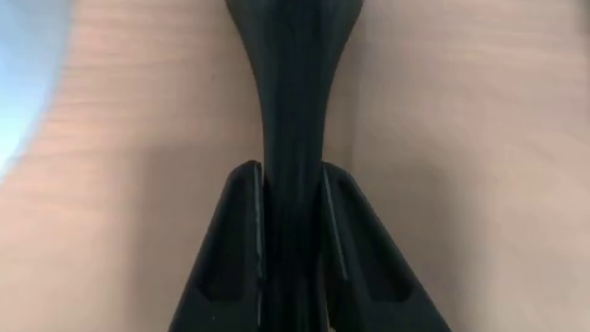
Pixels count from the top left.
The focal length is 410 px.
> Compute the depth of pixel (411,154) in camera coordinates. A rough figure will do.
133 mm
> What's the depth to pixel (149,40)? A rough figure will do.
140 mm
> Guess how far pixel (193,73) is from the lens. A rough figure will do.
139 mm
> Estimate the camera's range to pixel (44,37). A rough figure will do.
135 mm
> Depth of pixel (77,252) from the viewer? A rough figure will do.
126 mm
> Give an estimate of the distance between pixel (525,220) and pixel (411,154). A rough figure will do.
38 mm
